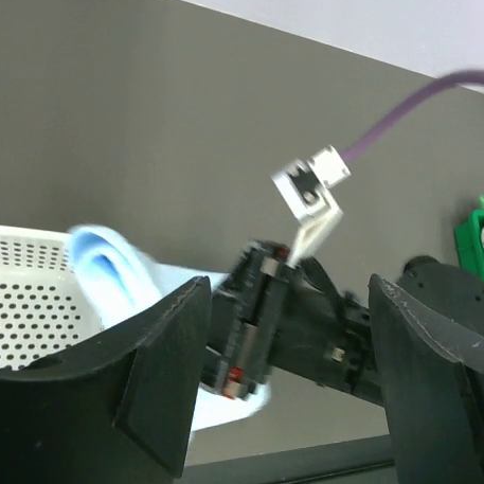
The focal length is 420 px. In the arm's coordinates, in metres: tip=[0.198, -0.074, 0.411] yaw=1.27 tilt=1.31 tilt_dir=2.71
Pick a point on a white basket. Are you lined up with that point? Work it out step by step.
White basket: pixel (16, 307)
Where the gripper would land if lowered straight down: (144, 372)
Gap right in the image: about -0.145 m
Gap up in the image: about 0.061 m
Image right, in the arm's axes = (cos(yaw), sin(yaw)) = (cos(1.27), sin(1.27)) = (0.296, 0.955)
Image up, in the arm's axes = (-sin(yaw), cos(yaw)) = (-0.955, 0.296)
Move = gap right * image right + gap up * image up = -0.145 * (0.296, 0.955) + 0.061 * (-0.955, 0.296) = (-0.101, -0.120) m
Target = tip + move = (0.198, -0.074) + (-0.101, -0.120) = (0.097, -0.194) m
Length of the move = sqrt((-0.101)^2 + (-0.120)^2) = 0.157 m
Lined up (within 0.02 m)? 0.157 >= 0.02, so no
